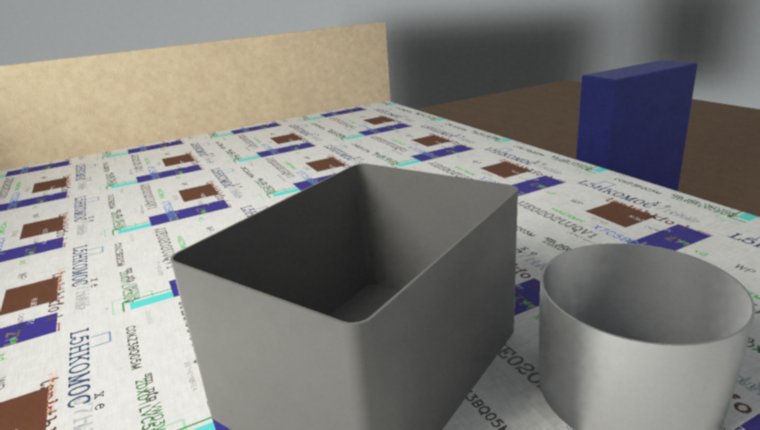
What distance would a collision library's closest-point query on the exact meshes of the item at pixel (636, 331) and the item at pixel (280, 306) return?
1.4 in
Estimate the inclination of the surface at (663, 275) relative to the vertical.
1 deg
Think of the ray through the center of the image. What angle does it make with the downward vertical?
67 deg
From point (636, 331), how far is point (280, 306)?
13.3 in
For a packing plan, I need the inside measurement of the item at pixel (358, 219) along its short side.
6.9 in
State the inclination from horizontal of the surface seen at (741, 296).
90 deg
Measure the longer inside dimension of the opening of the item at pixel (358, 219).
9.2 in
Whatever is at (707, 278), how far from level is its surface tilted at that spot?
90 deg
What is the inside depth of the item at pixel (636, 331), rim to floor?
3.6 in
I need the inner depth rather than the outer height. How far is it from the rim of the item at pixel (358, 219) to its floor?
5.7 in
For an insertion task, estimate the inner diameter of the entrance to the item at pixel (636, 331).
5.5 in
